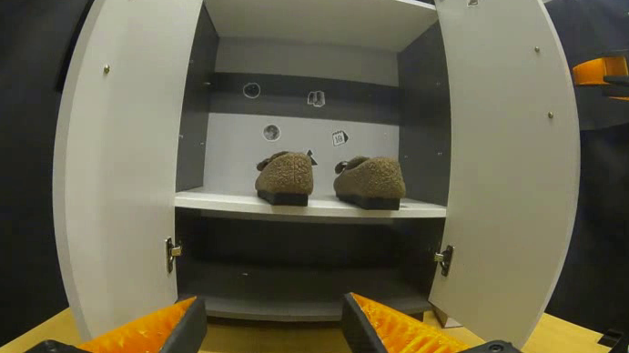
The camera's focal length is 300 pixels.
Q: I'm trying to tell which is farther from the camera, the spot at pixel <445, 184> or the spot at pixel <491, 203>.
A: the spot at pixel <445, 184>
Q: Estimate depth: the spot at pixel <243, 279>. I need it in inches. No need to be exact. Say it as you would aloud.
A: twenty-one inches
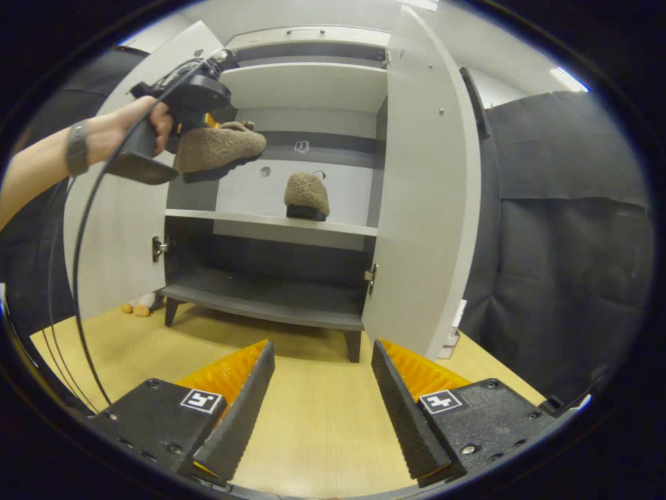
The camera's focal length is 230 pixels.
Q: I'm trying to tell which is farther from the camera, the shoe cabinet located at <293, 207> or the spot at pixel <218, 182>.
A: the spot at pixel <218, 182>
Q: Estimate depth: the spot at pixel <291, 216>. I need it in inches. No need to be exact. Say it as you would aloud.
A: fourteen inches
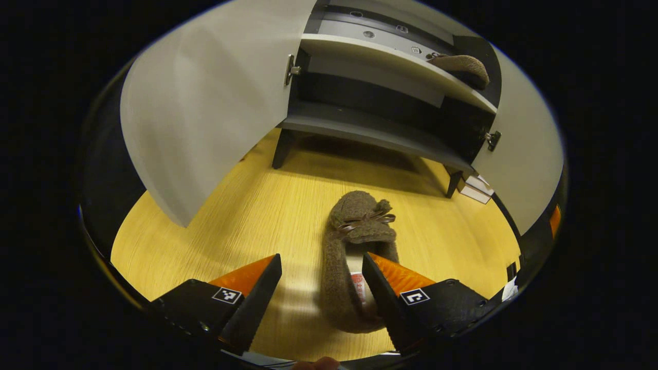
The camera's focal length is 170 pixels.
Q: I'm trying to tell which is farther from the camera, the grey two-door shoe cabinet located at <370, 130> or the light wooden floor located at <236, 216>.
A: the grey two-door shoe cabinet
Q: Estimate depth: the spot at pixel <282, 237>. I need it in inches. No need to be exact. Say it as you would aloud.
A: nine inches
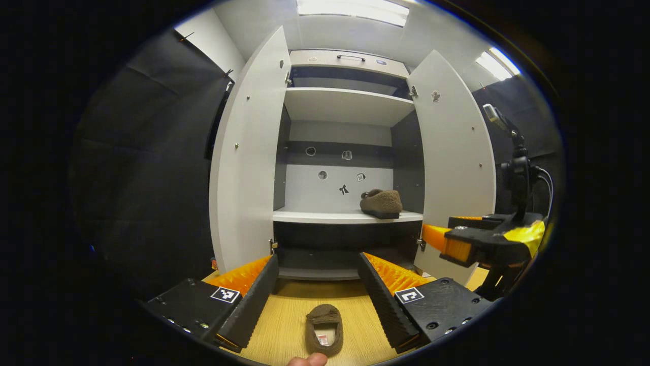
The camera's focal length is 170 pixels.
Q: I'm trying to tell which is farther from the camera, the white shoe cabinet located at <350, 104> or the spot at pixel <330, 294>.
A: the white shoe cabinet located at <350, 104>
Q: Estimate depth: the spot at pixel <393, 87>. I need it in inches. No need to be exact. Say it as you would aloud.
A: twenty-one inches
